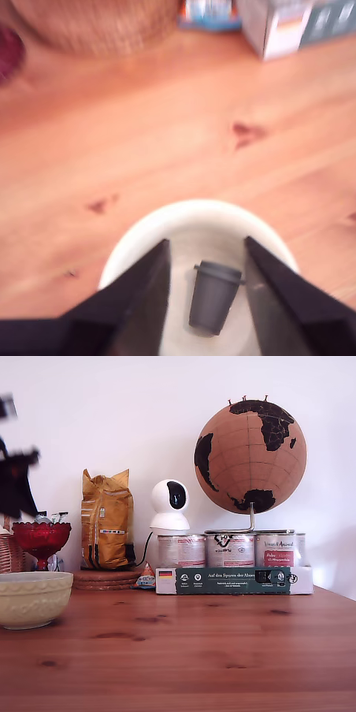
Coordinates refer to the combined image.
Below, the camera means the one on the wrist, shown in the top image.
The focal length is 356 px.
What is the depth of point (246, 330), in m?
0.227
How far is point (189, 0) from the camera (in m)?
0.338
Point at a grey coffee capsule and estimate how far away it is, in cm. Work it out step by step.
Pixel: (214, 297)
Opposite edges: (193, 327), (224, 265)
Size in pixels = √((224 - 193)² + (327 - 265)²) = 69 px
True size ≈ 4.2 cm
Distance = focal length × true size / size in pixels = 356 × 4.2 / 69 = 21.7 cm
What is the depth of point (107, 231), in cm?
26.4
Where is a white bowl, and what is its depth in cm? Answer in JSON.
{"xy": [134, 242], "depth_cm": 20.4}
